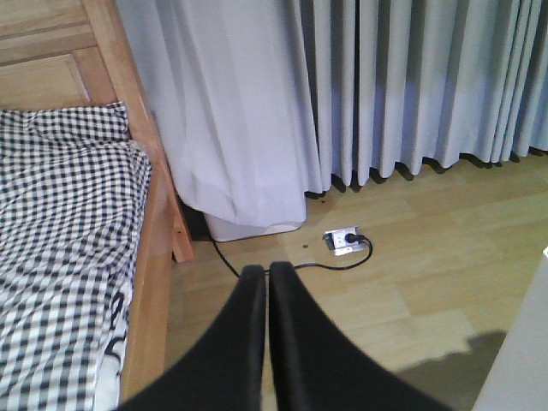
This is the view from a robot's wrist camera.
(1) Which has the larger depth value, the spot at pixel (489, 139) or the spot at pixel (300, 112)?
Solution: the spot at pixel (489, 139)
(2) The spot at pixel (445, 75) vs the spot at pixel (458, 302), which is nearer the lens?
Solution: the spot at pixel (458, 302)
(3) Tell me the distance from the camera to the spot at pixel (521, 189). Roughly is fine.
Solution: approx. 1.6 m
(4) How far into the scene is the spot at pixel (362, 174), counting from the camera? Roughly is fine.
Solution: approx. 1.6 m
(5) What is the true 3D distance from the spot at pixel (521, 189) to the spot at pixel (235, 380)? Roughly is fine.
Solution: approx. 1.8 m
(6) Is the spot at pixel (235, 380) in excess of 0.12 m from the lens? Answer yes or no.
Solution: no
